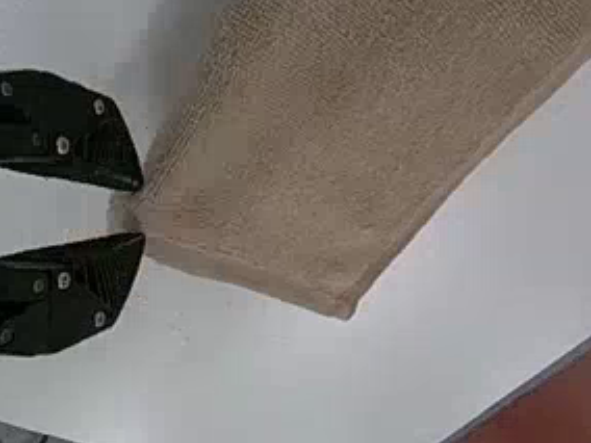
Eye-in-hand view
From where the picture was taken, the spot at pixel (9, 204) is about 227 mm away.
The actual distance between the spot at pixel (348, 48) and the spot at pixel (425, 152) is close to 72 mm.
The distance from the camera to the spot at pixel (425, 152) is 238 mm.
